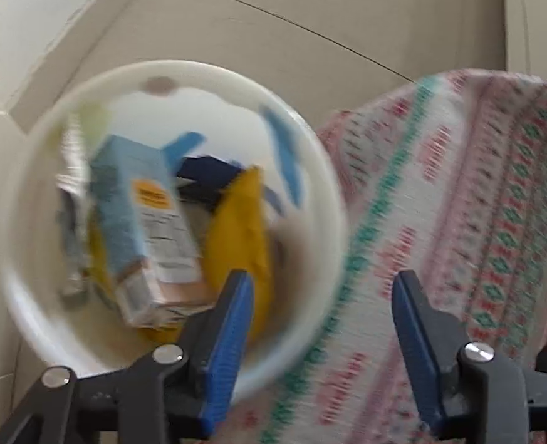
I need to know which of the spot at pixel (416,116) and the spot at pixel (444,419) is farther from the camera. From the camera's viewpoint, the farther of the spot at pixel (416,116) and the spot at pixel (444,419) is the spot at pixel (416,116).
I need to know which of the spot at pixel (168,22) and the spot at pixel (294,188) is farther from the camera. From the camera's viewpoint, the farther of the spot at pixel (168,22) and the spot at pixel (294,188) is the spot at pixel (168,22).
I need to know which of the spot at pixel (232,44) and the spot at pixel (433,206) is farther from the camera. From the camera's viewpoint, the farther of the spot at pixel (232,44) and the spot at pixel (433,206) is the spot at pixel (232,44).
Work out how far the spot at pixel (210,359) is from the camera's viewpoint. The distance from the camera to the spot at pixel (210,359) is 8.3 centimeters.
